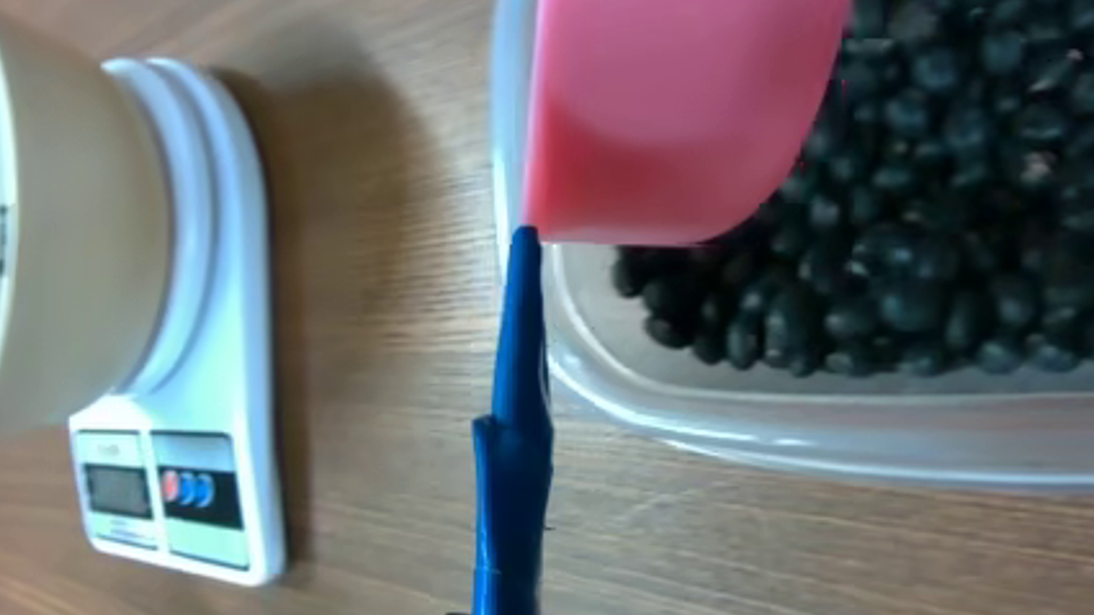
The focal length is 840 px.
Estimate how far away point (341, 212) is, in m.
0.311
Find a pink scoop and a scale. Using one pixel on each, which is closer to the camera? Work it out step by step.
Pink scoop: at (693, 1), depth ≈ 10.4 cm
Scale: at (171, 438), depth ≈ 35.0 cm
Comparison: 10.4 < 35.0
Answer: pink scoop
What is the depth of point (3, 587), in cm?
53.8
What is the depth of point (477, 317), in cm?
26.8
